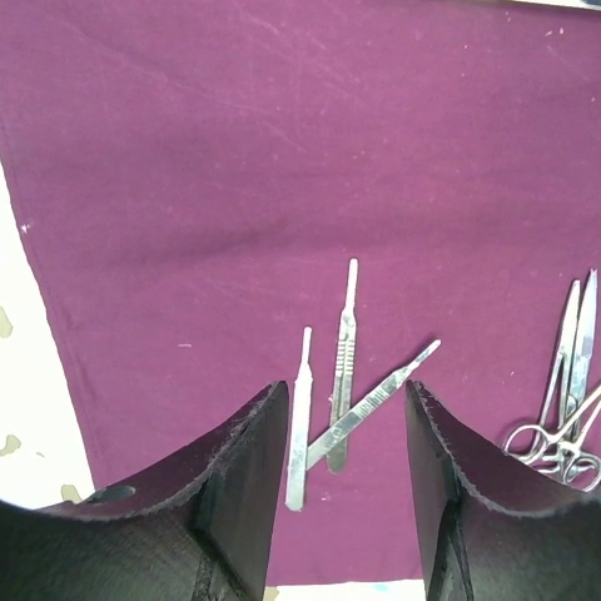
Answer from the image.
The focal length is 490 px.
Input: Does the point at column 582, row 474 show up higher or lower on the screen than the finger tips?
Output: lower
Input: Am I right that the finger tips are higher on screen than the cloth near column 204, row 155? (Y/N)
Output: N
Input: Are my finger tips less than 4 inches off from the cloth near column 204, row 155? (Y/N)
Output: N
